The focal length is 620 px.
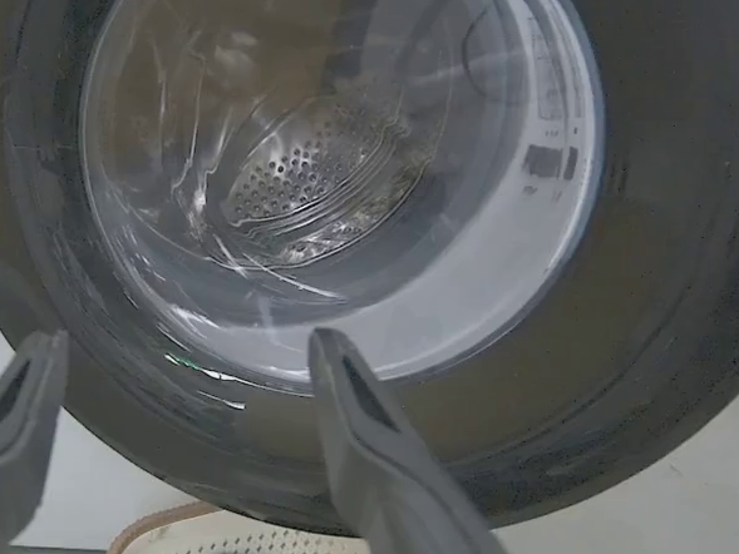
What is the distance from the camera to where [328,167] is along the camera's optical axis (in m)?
0.510

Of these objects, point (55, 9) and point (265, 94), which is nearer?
point (55, 9)

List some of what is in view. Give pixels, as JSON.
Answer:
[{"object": "door", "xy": [733, 191]}]

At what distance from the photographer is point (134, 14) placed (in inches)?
15.37

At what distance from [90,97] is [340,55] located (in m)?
0.183

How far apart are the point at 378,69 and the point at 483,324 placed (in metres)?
0.213

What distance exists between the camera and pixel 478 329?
52.6cm

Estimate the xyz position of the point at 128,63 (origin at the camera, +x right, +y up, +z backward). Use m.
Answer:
(-0.164, 0.150, -0.409)

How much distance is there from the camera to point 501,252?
0.526 meters

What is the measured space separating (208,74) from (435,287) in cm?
25.0

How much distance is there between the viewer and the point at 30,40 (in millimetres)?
349

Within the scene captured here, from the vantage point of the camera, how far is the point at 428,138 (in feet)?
1.677

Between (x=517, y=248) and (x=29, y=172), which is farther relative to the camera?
(x=517, y=248)

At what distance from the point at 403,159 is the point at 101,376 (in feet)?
0.964

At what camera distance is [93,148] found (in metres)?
0.418

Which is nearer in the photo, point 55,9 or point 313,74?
point 55,9

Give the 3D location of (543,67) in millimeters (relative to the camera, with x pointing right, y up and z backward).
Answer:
(115, 143, -473)

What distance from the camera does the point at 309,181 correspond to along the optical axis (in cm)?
51.1
